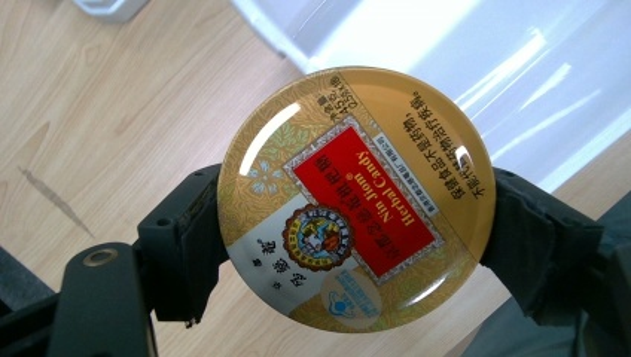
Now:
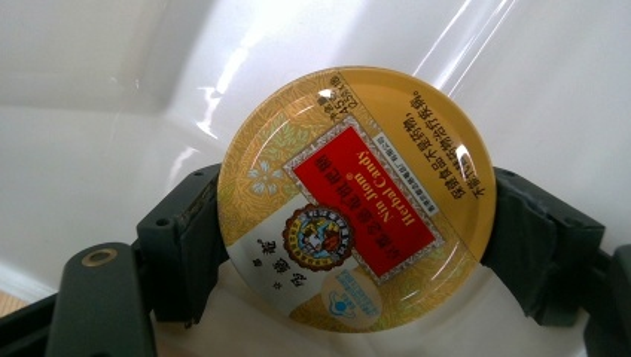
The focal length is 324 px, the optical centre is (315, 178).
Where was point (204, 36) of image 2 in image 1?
[346, 22]
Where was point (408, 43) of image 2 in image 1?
[475, 61]
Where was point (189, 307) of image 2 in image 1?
on the gripper
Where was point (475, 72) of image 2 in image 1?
[515, 90]
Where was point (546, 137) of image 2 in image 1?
[554, 147]
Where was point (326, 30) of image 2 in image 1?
[425, 39]
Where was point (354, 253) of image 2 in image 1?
moved
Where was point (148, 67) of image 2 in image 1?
[302, 32]
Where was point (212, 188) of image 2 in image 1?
on the gripper
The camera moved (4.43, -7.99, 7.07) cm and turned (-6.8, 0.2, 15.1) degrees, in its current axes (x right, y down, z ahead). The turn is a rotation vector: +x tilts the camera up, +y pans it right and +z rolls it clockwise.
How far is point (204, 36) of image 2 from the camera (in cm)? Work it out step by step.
Same point in image 1: (346, 22)
Lens distortion: small
Without the rotation = (346, 22) rotated by (6.8, -0.2, -15.1) degrees = (297, -31)
Parallax in x = 297 - 204 = 93 px
Pixels from centre = 297 - 315 = -18 px
Depth = (focal length * move right - pixels from centre * move ahead) / parallax = (324 * 4.43 - (-18) * 7.07) / 93 = (1435.32 - (-127.26)) / 93 = 1562.58 / 93 = 16.8 cm
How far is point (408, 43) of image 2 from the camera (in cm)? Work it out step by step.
Same point in image 1: (475, 61)
Lens distortion: small
Without the rotation = (475, 61) rotated by (6.8, -0.2, -15.1) degrees = (440, -25)
Parallax in y = -25 - 43 = -68 px
Pixels from centre = -25 - 178 = -203 px
Depth = (focal length * move down - pixels from centre * move ahead) / parallax = (324 * (-7.99) - (-203) * 7.07) / (-68) = (-2588.76 - (-1435.21)) / (-68) = -1153.55 / (-68) = 17.0 cm
